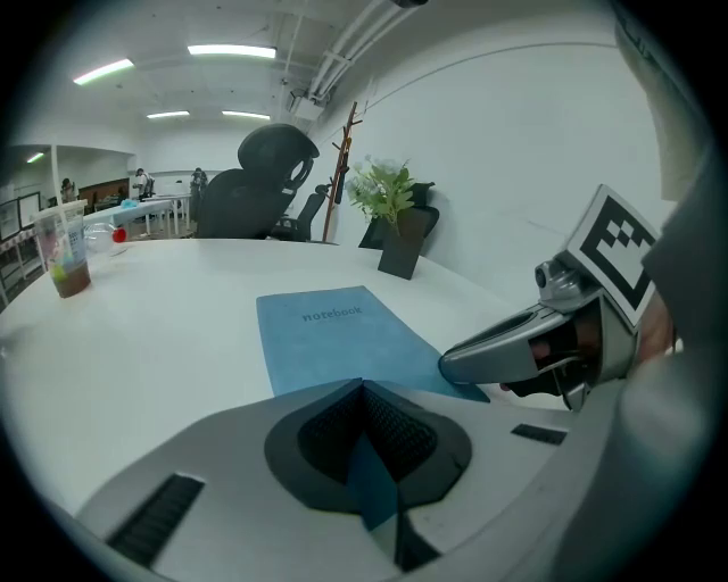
Judging by eye, the spot at x=402, y=248 is 36.8 cm from the camera.
Judging by eye, the spot at x=355, y=210 is 174.9 cm from the camera.
Judging by eye, the spot at x=291, y=141 is 35.4 cm from the camera.
Judging by eye, the spot at x=415, y=238 is 36.1 cm from the camera.
Judging by eye, the spot at x=211, y=351 is 10.6 cm from the camera.
Judging by eye, the spot at x=299, y=281 is 25.3 cm from the camera.
